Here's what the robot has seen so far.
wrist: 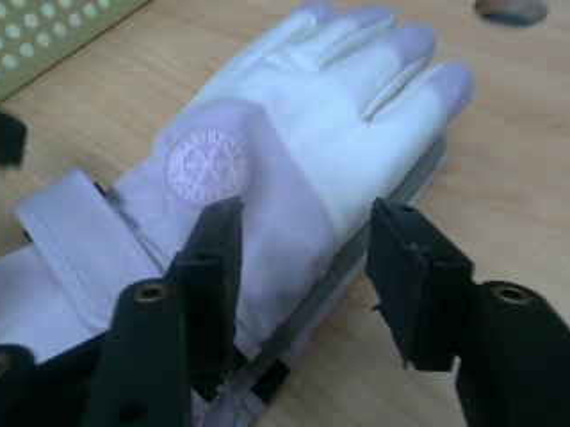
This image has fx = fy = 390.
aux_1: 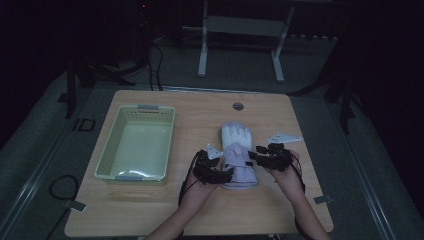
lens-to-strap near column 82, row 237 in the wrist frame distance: 12.3 cm.
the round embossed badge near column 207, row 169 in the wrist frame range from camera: 13.0 cm.
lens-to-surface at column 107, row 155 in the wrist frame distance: 24.4 cm.
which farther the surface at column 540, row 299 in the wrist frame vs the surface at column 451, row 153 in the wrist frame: The surface at column 451, row 153 in the wrist frame.
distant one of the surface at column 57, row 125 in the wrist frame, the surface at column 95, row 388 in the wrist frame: The surface at column 57, row 125 in the wrist frame.
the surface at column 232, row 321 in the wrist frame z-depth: 8.1 cm.
